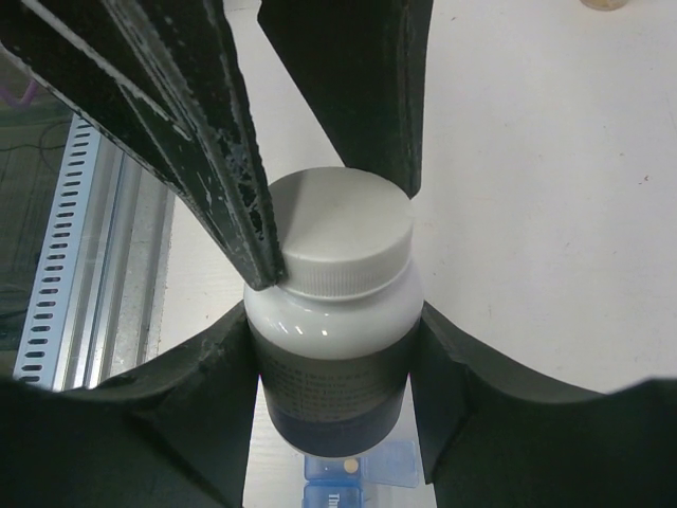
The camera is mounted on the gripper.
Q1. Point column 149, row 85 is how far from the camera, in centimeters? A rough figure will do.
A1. The depth is 7 cm.

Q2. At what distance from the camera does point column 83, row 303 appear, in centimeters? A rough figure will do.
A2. That's 36 cm.

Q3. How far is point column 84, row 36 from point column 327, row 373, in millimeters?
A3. About 86 mm, straight-line.

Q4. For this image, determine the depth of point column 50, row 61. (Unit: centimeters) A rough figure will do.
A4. Looks like 8 cm.

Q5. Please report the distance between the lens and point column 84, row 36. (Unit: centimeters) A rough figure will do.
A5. Roughly 7 cm from the viewpoint.

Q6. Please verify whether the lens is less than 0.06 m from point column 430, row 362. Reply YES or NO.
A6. NO.

